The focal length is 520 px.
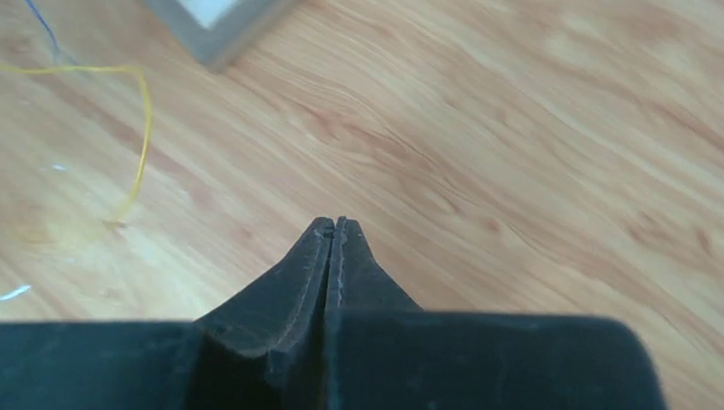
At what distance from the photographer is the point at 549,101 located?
0.384m

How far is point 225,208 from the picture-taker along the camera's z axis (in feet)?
1.314

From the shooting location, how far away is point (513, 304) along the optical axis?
36.9 cm

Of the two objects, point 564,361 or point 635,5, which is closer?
point 564,361

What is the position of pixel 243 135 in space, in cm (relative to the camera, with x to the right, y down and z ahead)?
(-9.4, -5.5, 40.7)

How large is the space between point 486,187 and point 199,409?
35.6 cm

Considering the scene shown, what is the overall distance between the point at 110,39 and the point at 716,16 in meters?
0.484

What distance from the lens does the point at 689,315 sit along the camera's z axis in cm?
35.5

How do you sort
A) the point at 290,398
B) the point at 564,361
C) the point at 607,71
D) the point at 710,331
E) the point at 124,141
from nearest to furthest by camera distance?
1. the point at 564,361
2. the point at 290,398
3. the point at 710,331
4. the point at 607,71
5. the point at 124,141

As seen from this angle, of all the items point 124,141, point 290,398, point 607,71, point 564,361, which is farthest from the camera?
point 124,141

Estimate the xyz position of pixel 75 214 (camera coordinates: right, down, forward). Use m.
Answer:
(-0.232, 0.007, 0.413)

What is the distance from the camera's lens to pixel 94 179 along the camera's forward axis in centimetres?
41.6

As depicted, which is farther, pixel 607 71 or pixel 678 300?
pixel 607 71

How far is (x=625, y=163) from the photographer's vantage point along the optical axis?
1.221ft

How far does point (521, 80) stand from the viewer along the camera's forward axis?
38.8 centimetres

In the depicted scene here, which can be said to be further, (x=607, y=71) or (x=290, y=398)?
(x=607, y=71)

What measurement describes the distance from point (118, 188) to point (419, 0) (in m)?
0.286

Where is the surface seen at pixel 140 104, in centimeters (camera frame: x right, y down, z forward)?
(-18.4, -8.4, 42.0)

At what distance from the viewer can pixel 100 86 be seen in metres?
0.426

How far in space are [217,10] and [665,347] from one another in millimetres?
405

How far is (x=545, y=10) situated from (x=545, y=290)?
21.1 centimetres

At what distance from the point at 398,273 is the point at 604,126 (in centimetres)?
18.5

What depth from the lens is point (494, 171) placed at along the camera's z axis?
1.252ft
